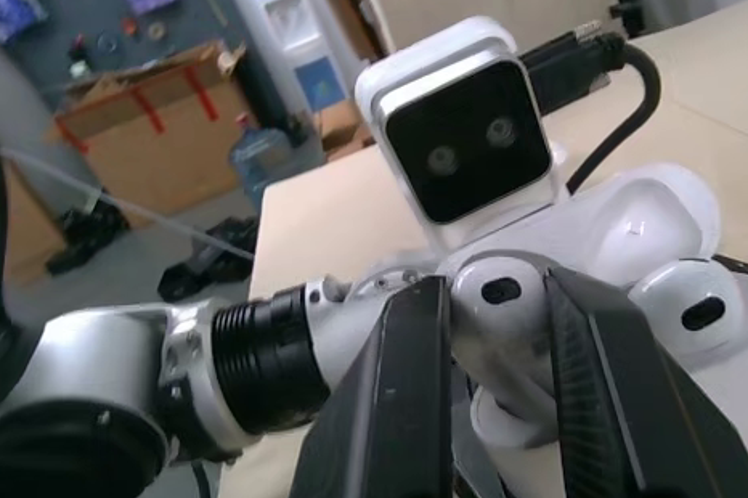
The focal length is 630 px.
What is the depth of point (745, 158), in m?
0.42
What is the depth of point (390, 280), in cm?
23.1
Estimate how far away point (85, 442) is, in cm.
21.1
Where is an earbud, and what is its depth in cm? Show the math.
Pixel: (689, 299)
Edges: (670, 266), (718, 347)
Span in pixels = sqrt((718 - 670)^2 + (347 - 266)^2) = 94 px
Physical span: about 1.9 cm
Distance = focal length * physical span / span in pixels = 630 * 1.9 / 94 = 12.7 cm
